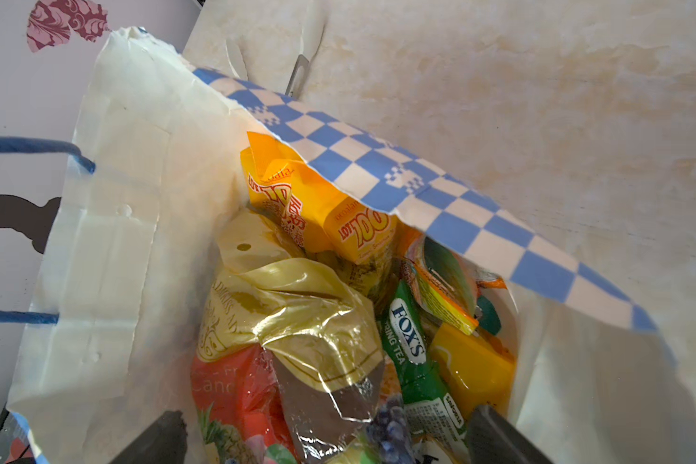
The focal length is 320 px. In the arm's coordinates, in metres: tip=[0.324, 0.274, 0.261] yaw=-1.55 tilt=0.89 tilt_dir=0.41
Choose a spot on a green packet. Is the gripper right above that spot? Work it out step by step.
Green packet: pixel (431, 409)
Where the gripper would land: (392, 394)
Error right in the picture ~ 0.010 m
Error up in the picture ~ -0.013 m
Picture right, in the arm's axes = (cos(yaw), sin(yaw)) = (cos(-1.55), sin(-1.55)) = (0.021, -1.000)
Picture up, in the arm's axes = (-sin(yaw), cos(yaw)) = (1.000, 0.021)
Move = error right * picture right + error up * picture up = 0.010 * (0.021, -1.000) + (-0.013) * (1.000, 0.021) = (-0.013, -0.010) m
Target = tip + move = (0.324, 0.274) + (-0.013, -0.010) = (0.311, 0.264) m
Distance to move = sqrt((-0.013)**2 + (-0.010)**2) = 0.016 m
Lined up (within 0.02 m)? 0.016 < 0.02, so yes
